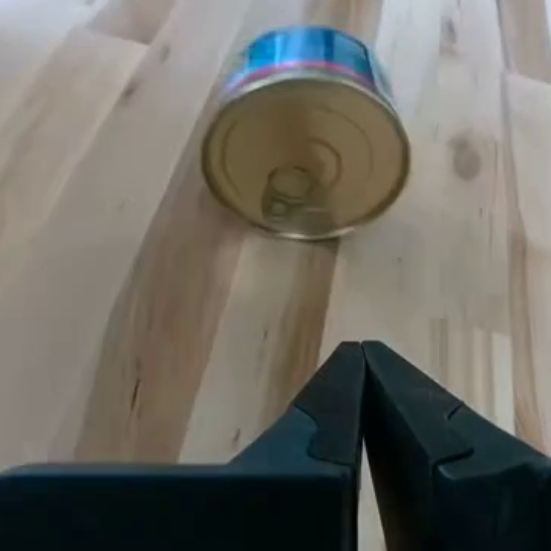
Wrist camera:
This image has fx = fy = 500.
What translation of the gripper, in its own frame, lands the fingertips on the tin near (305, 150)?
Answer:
Left: 0.016 m, up: 0.036 m, forward: 0.110 m
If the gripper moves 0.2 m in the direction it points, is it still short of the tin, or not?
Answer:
No
